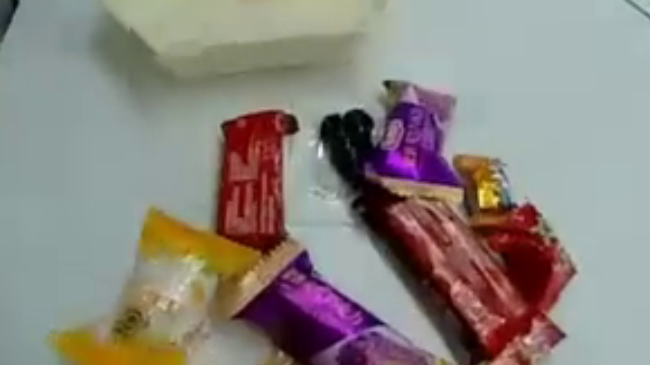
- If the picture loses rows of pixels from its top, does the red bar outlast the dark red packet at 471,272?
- no
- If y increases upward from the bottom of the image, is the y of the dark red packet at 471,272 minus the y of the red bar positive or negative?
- negative
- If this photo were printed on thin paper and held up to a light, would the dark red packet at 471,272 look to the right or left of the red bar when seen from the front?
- right
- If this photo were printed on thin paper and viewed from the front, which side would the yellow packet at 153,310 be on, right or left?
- left
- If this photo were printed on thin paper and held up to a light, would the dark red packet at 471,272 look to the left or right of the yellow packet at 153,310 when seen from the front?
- right
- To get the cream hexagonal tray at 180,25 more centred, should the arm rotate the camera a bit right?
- no
